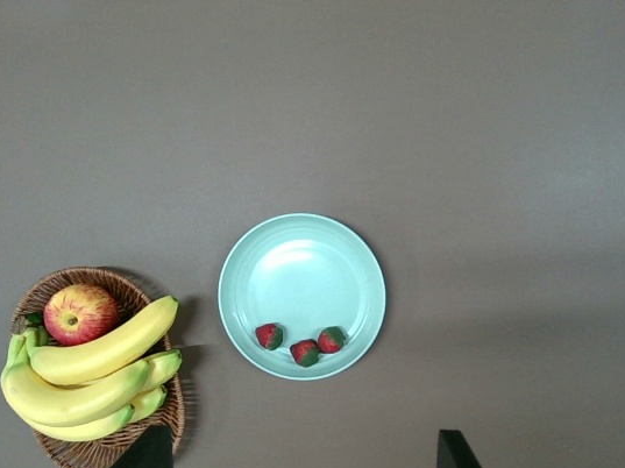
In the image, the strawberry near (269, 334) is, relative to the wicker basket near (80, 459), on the right.
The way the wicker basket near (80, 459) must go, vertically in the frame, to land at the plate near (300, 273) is up.
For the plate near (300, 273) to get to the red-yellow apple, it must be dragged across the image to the left.
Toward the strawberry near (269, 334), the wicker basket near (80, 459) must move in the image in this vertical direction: up.
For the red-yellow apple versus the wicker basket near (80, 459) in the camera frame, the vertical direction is up.
